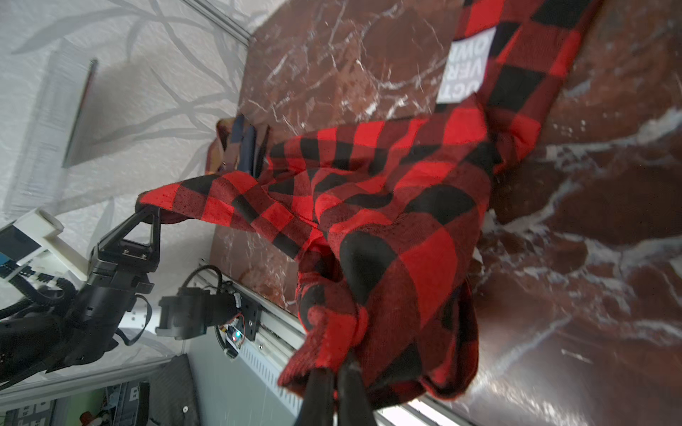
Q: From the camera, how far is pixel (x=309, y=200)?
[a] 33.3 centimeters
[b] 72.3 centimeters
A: [a]
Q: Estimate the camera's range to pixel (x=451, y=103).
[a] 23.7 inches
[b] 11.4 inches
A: [b]
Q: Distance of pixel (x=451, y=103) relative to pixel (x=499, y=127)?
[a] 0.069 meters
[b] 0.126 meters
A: [a]
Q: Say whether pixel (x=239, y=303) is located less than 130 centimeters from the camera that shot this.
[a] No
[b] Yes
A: [b]
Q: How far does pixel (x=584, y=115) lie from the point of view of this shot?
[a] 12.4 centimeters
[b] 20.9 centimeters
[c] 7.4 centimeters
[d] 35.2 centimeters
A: [b]
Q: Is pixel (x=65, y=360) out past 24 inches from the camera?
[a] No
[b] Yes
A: [a]
